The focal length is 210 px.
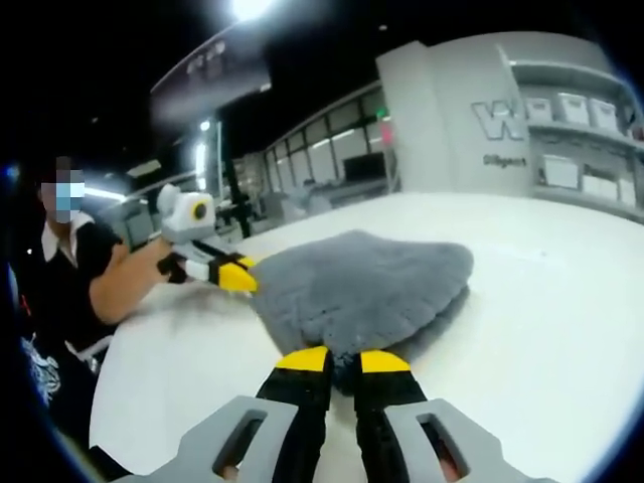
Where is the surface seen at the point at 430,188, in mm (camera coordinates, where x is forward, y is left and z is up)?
(2380, -1180, 767)

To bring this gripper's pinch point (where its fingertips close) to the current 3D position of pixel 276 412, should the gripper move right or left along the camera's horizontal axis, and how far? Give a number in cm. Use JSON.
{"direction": "left", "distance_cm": 3.0}

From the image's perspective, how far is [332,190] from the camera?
2228 mm

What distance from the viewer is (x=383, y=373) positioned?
8.0 centimetres

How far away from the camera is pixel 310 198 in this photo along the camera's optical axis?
234.3 cm

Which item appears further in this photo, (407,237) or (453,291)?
(407,237)

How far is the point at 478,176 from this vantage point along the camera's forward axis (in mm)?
1916

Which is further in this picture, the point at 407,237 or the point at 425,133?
the point at 425,133

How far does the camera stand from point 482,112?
1.55m

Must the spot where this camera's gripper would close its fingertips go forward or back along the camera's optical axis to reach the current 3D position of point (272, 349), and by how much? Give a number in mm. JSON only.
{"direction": "forward", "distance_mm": 49}

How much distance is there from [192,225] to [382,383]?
288 millimetres

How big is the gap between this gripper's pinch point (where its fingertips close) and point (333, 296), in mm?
31

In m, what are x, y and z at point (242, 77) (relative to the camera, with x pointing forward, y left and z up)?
(0.424, 0.271, 0.504)

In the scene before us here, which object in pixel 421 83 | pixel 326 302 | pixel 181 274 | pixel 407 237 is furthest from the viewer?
pixel 421 83

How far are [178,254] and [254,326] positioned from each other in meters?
0.14

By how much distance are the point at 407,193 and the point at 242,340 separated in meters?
0.96

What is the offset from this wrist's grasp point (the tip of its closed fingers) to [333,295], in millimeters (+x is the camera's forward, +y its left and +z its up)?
(17, 12, 24)

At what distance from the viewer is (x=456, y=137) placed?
191.4 centimetres

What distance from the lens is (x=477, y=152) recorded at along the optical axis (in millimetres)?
1813

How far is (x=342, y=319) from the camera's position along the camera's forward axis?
0.398ft

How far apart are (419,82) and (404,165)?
3.847 ft

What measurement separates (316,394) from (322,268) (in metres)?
0.13

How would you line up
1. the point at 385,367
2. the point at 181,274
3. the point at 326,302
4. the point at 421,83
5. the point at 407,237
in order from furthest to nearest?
the point at 421,83
the point at 407,237
the point at 181,274
the point at 326,302
the point at 385,367

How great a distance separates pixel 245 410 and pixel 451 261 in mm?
185

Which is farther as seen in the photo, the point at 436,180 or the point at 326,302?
the point at 436,180

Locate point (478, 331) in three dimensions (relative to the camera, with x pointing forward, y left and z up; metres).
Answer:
(0.142, -0.122, -0.069)

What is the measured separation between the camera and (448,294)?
5.78 inches
